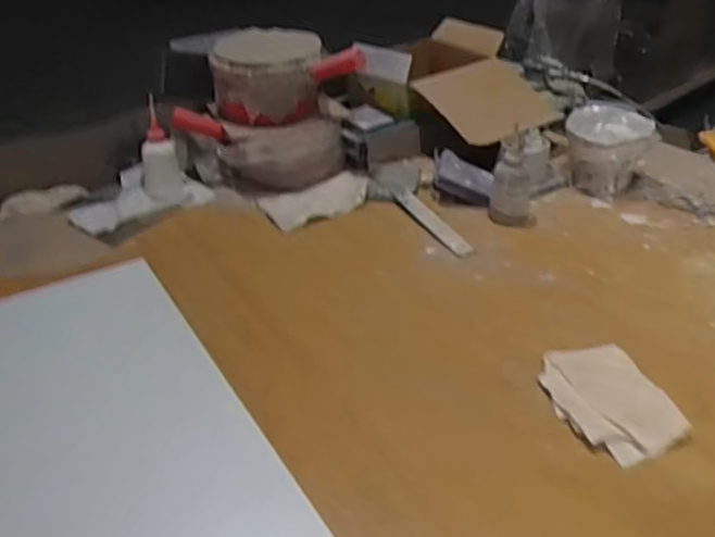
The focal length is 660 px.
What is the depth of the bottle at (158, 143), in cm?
116.2
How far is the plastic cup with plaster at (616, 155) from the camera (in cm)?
112.8
